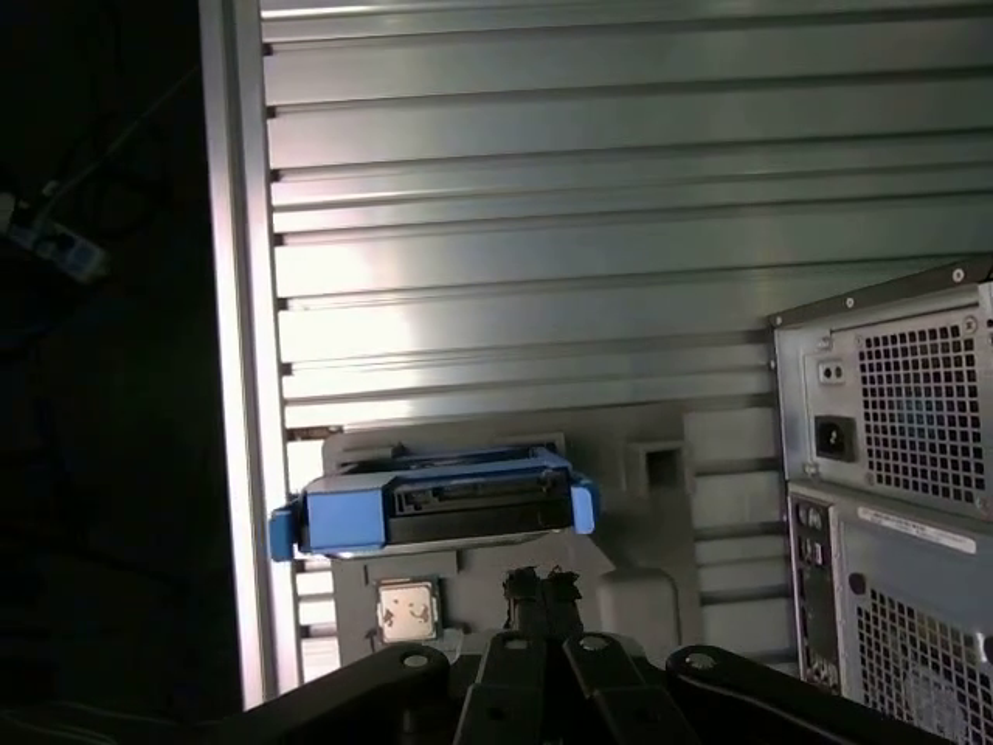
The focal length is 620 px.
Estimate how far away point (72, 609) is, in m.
1.16
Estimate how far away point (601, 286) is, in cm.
37.8
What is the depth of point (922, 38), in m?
0.39
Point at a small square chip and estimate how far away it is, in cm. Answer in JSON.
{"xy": [408, 609], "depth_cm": 35.0}
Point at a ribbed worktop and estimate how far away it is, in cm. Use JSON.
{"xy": [621, 233], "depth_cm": 37.9}
